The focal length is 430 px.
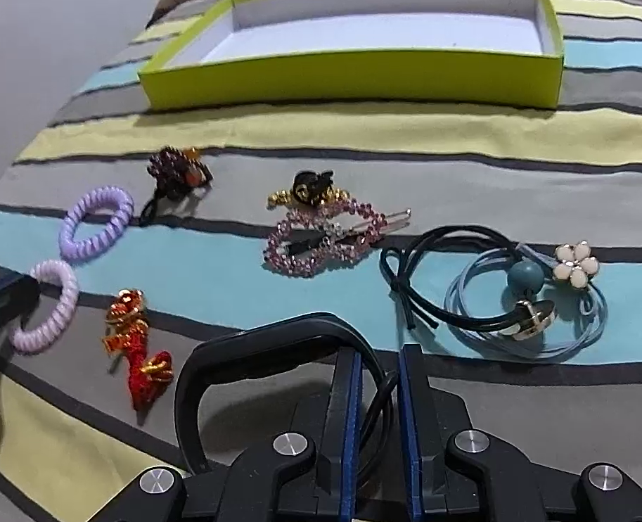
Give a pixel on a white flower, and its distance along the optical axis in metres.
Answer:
(576,266), 0.131 metres

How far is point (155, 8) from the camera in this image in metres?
0.826

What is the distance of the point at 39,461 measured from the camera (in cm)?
14.3

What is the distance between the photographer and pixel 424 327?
0.146 metres

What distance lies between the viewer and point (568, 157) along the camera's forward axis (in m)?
0.176

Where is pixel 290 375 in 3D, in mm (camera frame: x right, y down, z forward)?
(-11, 40, 147)

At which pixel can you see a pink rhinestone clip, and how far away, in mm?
[324,239], 178 mm

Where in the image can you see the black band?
(252, 348)

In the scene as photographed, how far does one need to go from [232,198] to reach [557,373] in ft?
0.542

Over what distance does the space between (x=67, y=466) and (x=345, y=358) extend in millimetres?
127

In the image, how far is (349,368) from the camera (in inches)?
4.17

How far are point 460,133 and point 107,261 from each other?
0.193m

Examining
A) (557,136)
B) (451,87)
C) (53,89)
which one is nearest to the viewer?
(557,136)

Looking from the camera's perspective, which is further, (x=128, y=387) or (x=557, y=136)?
(x=557, y=136)

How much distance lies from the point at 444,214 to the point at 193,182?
12.7 cm

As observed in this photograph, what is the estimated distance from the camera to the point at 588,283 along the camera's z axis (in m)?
0.133

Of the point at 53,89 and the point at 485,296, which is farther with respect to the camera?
the point at 53,89

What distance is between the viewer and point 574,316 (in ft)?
0.435

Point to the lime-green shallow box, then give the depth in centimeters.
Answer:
(356, 77), 22.8 centimeters

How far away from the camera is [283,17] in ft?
1.152

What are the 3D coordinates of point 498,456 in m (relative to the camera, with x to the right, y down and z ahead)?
(0.030, 0.035, 0.066)
